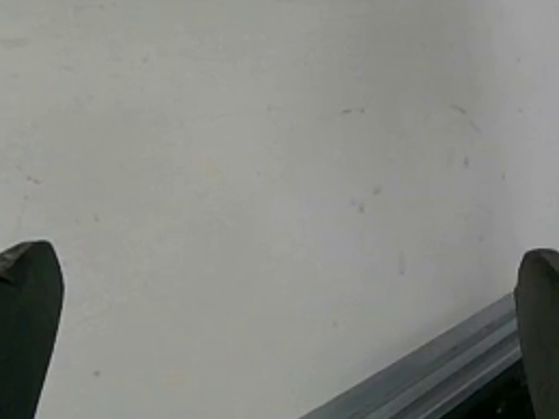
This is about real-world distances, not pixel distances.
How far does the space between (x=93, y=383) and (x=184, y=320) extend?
53 mm

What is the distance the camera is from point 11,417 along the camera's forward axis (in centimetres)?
13.3

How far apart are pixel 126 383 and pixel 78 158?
0.329 feet

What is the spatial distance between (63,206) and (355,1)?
216 mm

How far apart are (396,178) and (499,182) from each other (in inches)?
4.85

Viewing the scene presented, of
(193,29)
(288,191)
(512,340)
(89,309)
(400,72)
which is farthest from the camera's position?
(512,340)

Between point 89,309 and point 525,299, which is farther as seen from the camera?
point 89,309

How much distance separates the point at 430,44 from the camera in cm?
52.8

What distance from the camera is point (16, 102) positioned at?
1.081 feet

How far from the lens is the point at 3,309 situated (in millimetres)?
128

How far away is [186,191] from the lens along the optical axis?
39.3 centimetres

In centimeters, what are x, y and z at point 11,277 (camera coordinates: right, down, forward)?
(-4.1, 1.0, 13.2)

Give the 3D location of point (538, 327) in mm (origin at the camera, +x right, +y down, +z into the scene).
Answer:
(41, 19, 134)

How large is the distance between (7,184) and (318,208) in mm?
181

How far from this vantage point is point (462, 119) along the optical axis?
0.560 metres

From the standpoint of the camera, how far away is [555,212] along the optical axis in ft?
2.173

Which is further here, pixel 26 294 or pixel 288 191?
pixel 288 191

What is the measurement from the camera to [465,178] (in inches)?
22.25

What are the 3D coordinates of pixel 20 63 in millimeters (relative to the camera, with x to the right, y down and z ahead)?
(-100, -57, 329)

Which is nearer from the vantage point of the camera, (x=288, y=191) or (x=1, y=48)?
(x=1, y=48)

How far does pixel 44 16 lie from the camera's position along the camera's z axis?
0.336m

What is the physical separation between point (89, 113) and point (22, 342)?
229 mm

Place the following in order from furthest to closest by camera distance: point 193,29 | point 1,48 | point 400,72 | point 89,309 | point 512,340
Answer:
point 512,340
point 400,72
point 193,29
point 89,309
point 1,48
